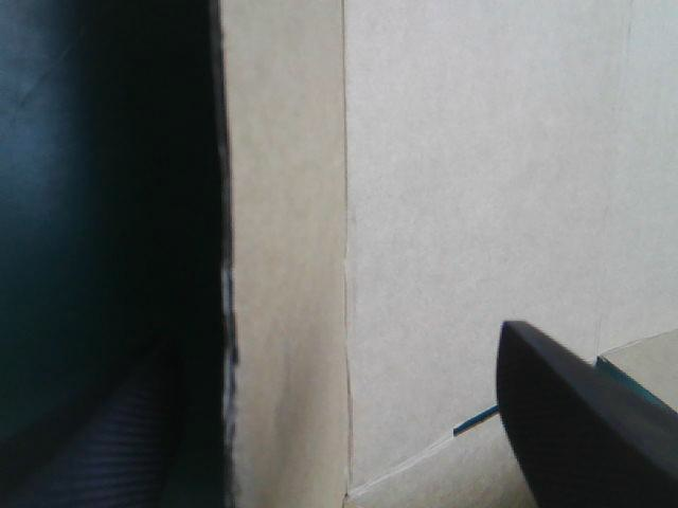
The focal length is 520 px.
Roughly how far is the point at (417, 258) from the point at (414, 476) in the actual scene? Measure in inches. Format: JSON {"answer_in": 3.8}
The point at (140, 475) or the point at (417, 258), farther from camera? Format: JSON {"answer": "point at (417, 258)"}
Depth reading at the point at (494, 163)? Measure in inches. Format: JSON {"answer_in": 8.4}
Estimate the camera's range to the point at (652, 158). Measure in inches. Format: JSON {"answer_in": 11.3}
